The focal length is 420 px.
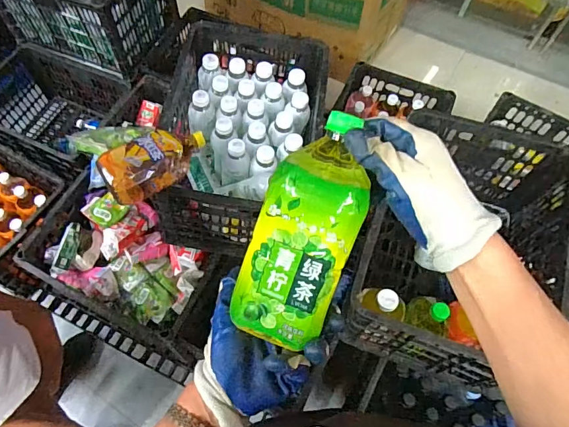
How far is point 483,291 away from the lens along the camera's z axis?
0.327 meters

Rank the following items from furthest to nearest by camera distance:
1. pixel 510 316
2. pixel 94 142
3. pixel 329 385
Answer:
pixel 329 385 > pixel 94 142 > pixel 510 316

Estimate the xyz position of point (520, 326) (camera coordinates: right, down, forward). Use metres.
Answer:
(0.165, 0.080, 0.314)

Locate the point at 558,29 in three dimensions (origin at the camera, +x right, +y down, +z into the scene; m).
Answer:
(1.136, -0.770, 1.861)

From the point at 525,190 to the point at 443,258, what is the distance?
30.93 inches

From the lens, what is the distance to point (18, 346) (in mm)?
583

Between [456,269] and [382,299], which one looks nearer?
[456,269]

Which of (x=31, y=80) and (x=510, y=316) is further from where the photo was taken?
(x=31, y=80)

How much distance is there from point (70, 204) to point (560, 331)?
117.9 cm

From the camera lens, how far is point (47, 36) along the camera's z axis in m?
1.352

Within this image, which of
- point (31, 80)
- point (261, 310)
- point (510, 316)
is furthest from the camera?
point (31, 80)

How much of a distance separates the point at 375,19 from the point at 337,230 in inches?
60.87

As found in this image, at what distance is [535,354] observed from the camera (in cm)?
30.8

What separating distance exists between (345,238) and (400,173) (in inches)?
2.69

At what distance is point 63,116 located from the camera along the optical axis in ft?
5.160

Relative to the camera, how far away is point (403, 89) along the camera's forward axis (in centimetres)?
143.9

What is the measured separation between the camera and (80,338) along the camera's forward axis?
126.7cm

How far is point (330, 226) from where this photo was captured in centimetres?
35.2

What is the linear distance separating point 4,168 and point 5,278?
0.403 meters

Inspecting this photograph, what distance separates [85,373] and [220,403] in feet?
3.627

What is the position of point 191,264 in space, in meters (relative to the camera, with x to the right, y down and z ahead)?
(-0.250, 0.137, 1.109)

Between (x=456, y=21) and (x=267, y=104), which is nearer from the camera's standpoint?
(x=267, y=104)

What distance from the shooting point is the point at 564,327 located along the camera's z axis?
12.17 inches
